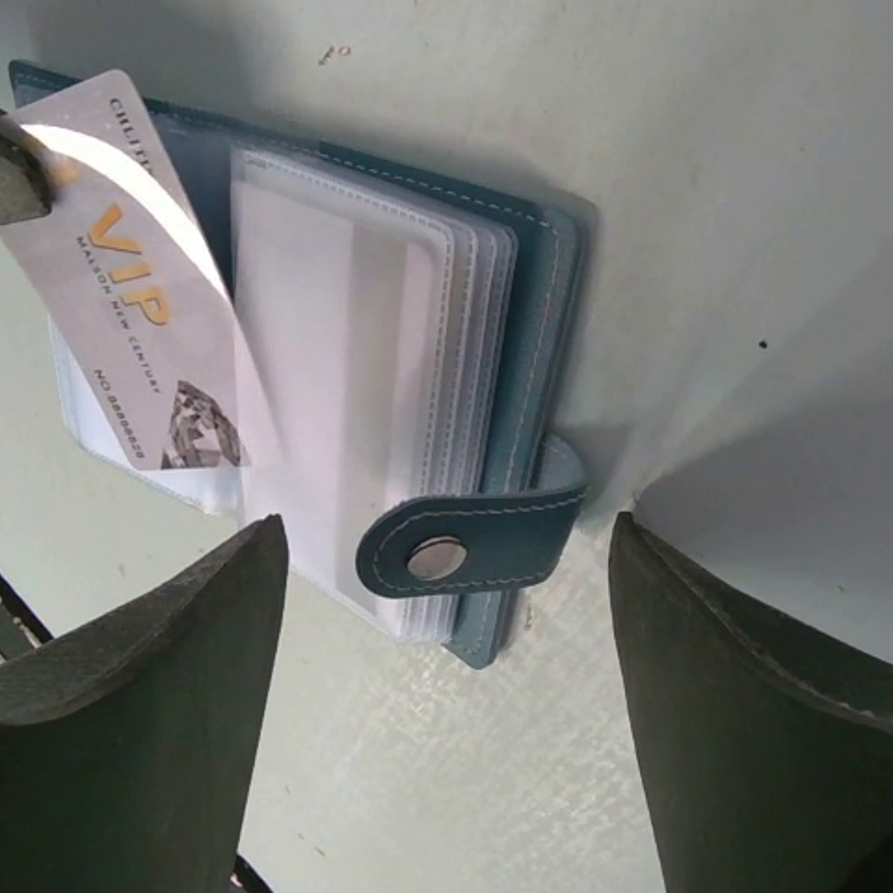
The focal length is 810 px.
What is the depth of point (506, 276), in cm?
13.5
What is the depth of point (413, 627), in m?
0.175
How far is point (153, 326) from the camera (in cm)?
18.5
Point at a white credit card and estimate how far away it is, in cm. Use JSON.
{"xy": [114, 255], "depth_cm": 17.7}
